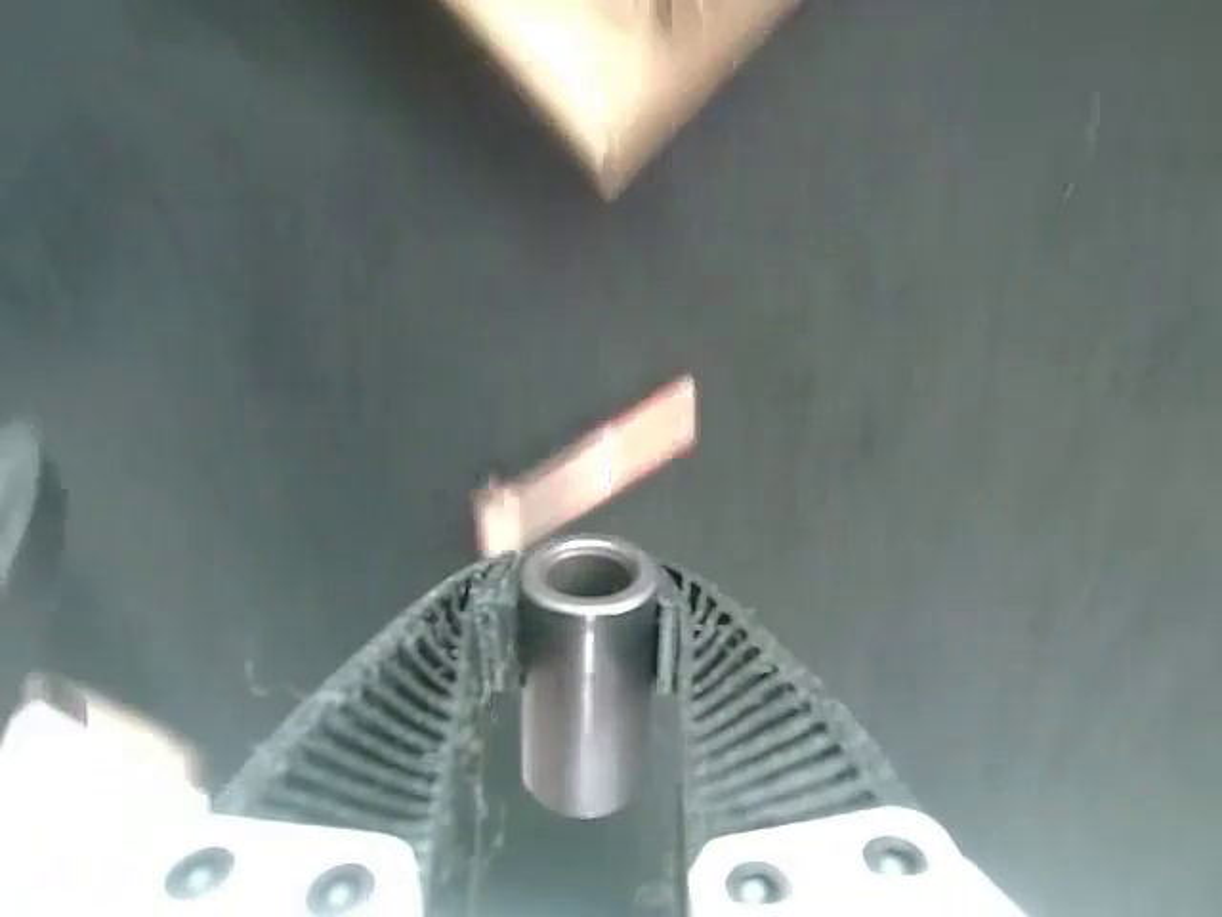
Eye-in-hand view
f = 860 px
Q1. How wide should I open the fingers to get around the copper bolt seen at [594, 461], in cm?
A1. 2.1 cm

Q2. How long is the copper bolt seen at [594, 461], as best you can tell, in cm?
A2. 8.2 cm

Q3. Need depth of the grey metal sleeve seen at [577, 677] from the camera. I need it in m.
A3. 0.113 m

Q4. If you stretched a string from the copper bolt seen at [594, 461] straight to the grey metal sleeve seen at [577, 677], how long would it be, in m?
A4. 0.166 m

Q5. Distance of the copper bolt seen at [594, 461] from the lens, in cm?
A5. 27.7 cm

